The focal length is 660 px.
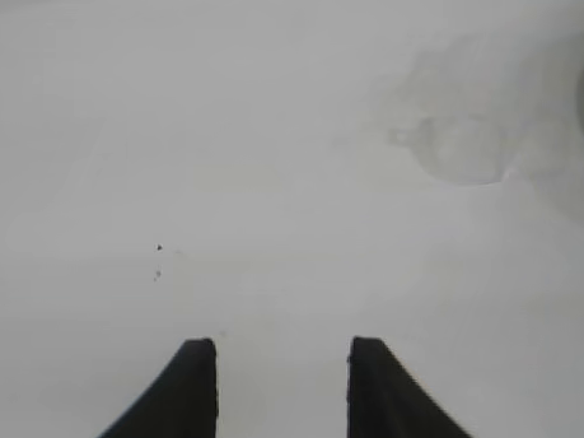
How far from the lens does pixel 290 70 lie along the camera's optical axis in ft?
1.36

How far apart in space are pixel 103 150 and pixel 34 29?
127 mm

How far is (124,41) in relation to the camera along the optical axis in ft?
1.43

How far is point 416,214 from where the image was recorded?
0.35m

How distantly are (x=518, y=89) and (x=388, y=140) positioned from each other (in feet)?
0.29

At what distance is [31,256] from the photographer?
0.34 meters

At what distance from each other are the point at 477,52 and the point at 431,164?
0.10 metres

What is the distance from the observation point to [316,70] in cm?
41.5

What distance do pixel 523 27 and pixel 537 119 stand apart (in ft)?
0.27

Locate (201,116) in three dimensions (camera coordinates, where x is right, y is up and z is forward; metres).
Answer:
(-0.054, 0.061, 0.394)

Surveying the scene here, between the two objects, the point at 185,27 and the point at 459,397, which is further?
the point at 185,27

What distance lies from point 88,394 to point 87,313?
4.1cm

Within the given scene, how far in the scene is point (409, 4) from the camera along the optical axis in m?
0.45

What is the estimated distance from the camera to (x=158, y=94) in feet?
1.33

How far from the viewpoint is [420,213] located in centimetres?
34.8

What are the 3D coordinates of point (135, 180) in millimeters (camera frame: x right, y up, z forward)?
(-87, 22, 366)

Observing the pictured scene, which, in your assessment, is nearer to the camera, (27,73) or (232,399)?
(232,399)

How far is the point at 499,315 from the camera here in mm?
312

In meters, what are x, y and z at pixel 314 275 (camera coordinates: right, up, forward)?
(0.011, -0.028, 0.327)

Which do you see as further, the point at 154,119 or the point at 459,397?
the point at 154,119

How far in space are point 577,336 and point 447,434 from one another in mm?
245
